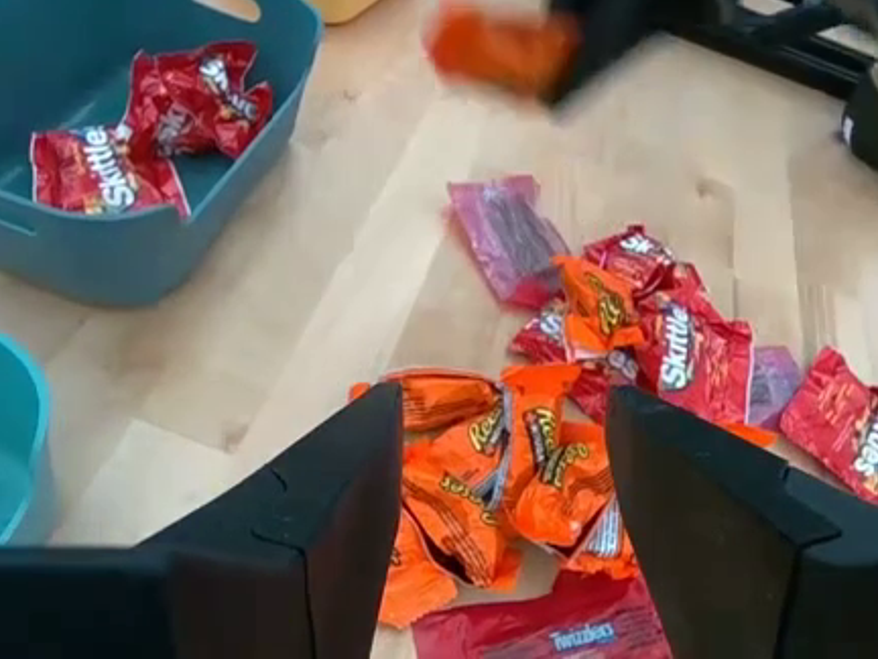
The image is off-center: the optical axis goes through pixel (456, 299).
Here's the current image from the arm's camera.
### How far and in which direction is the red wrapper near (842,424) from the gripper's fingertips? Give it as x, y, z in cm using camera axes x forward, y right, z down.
(25.5, 20.5, 5.0)

